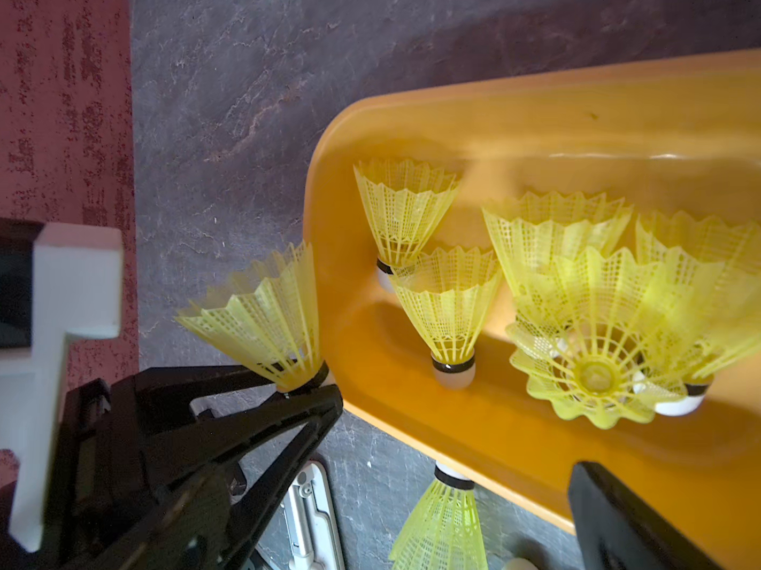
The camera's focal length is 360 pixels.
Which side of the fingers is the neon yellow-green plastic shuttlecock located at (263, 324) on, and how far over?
Left by 6.1 cm
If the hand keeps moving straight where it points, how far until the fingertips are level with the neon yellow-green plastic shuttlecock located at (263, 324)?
7.3 cm
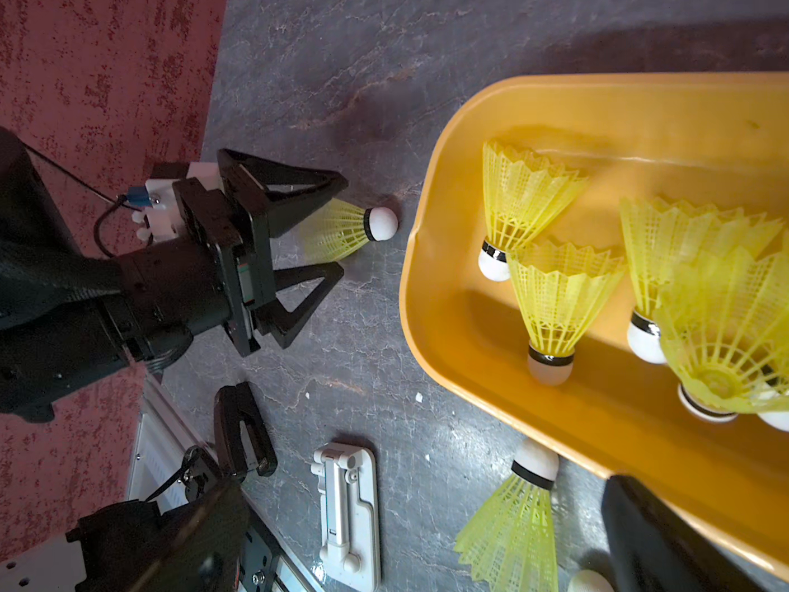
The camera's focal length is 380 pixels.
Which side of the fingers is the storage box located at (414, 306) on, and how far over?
Left by 0.7 cm
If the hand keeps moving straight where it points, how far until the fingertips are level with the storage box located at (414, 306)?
15.0 cm
